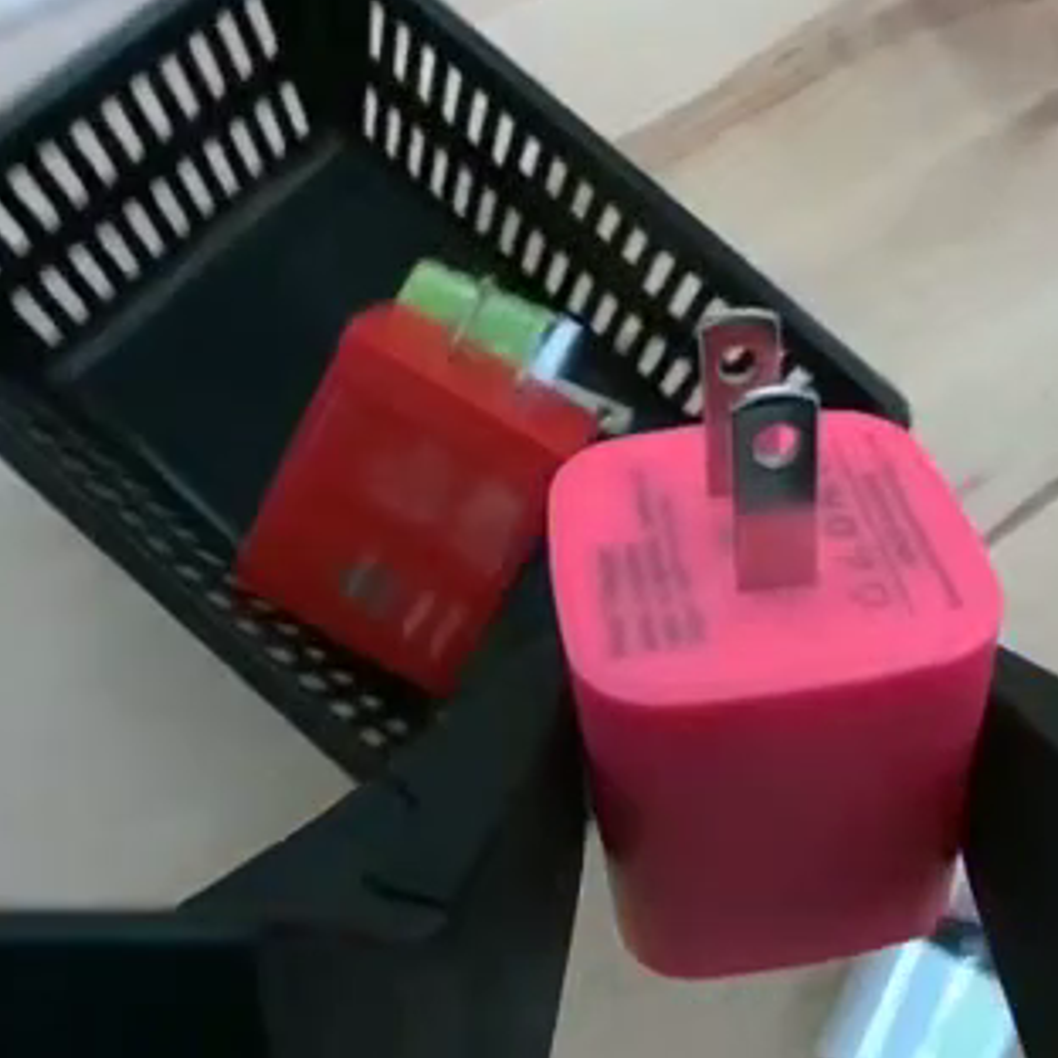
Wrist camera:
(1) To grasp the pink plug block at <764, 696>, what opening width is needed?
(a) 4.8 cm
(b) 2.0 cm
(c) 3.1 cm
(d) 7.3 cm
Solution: c
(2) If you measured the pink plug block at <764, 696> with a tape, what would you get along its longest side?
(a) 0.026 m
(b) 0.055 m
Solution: b
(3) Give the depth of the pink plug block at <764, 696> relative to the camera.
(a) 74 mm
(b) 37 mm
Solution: a
